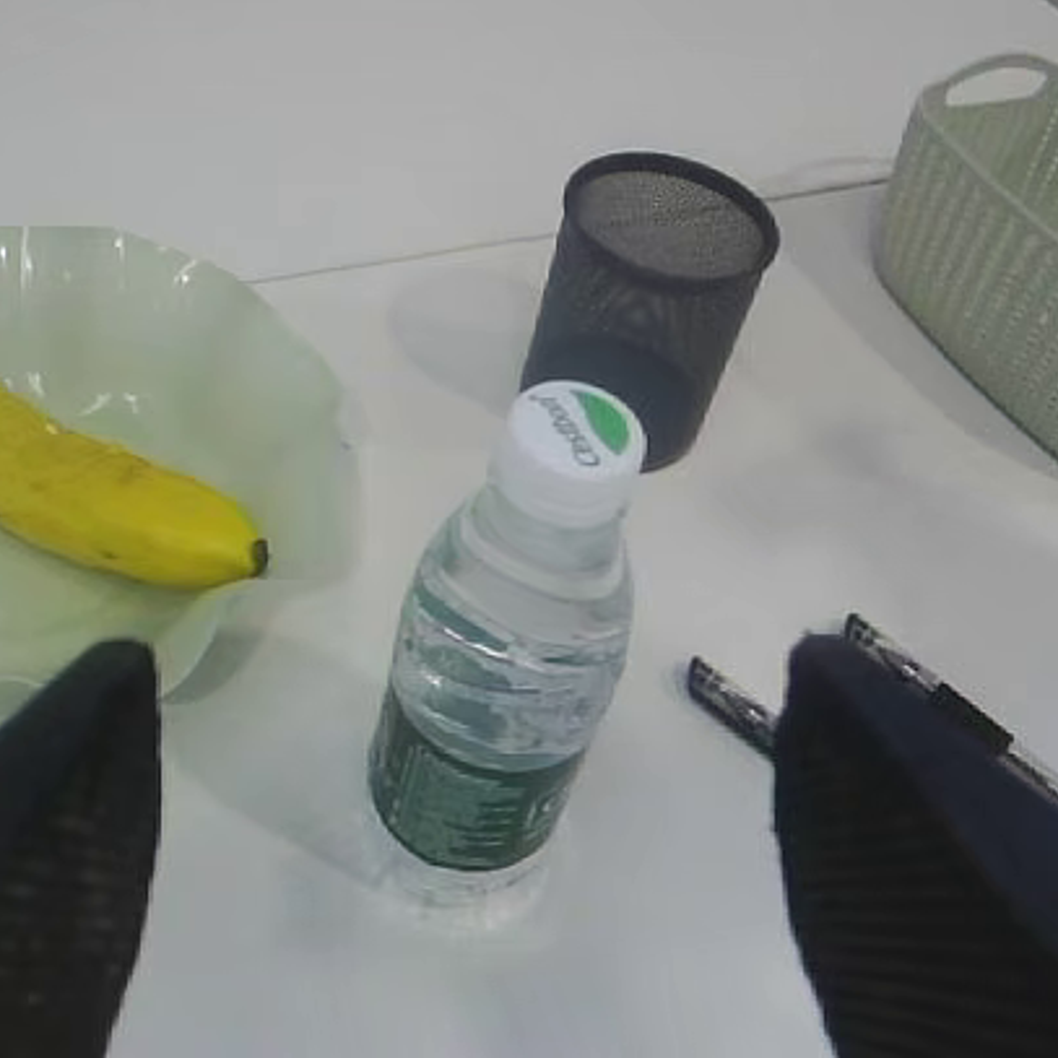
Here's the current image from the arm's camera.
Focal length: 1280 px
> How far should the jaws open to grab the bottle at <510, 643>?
5.6 centimeters.
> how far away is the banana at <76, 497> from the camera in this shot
42.2 centimeters.
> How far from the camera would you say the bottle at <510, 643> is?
30.1 centimeters.
